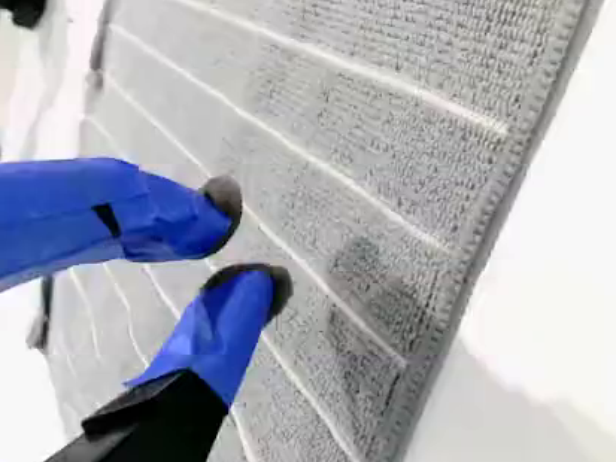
Input: Estimate the distance between the camera and the spot at column 540, row 108. Answer in cm. Digits only.
Output: 12.4
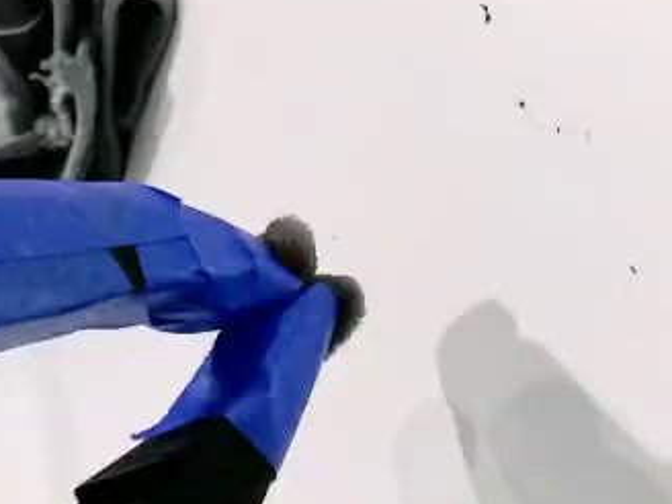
Input: Estimate the distance between the camera and the spot at column 470, row 142. Answer in cm. Digits only.
Output: 16.6
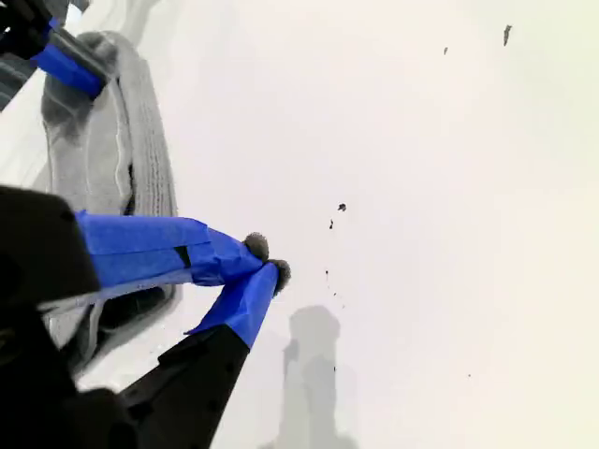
Input: Estimate the distance between the camera and the spot at column 257, row 92. Answer in cm. Digits only.
Output: 26.5
